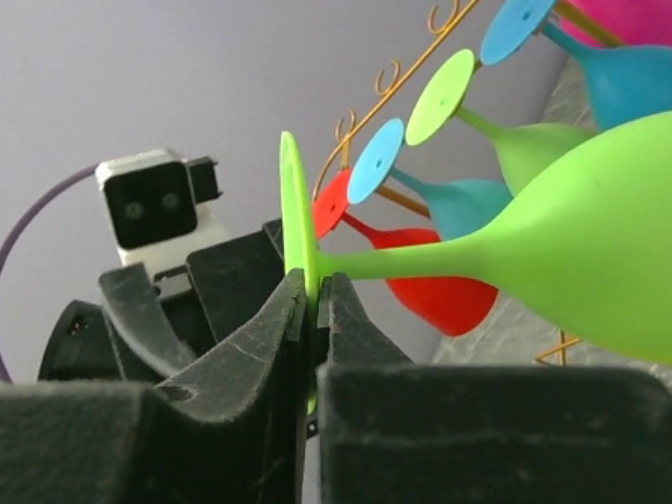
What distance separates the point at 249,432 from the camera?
47 millimetres

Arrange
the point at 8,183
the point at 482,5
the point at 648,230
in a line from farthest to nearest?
the point at 482,5
the point at 8,183
the point at 648,230

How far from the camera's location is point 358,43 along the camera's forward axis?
0.831 meters

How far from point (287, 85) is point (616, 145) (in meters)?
0.695

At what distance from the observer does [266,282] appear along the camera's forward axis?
0.892 ft

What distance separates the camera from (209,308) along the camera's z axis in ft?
0.848

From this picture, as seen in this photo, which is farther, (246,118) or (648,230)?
(246,118)

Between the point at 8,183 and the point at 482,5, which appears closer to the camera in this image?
the point at 8,183

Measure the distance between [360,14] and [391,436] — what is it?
34.22 inches

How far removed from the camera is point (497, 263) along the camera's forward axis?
0.542ft

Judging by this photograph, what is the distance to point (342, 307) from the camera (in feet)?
0.369

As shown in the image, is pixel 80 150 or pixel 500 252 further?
pixel 80 150

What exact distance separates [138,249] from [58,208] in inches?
20.57

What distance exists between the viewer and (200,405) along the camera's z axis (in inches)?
1.59

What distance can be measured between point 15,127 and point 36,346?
27.6cm

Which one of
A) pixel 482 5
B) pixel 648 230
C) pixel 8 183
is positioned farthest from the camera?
pixel 482 5

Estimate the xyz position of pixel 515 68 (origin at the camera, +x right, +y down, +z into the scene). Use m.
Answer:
(0.282, -0.288, 0.908)

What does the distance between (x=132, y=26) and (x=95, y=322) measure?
1.757 feet

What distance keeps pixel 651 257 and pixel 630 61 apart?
24.8 centimetres

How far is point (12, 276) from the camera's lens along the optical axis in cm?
74.5

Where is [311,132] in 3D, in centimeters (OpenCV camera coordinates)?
(-3.4, -17.0, 82.8)

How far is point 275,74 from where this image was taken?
2.636 ft

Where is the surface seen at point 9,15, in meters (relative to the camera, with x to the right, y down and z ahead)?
(-0.399, -0.289, 0.705)
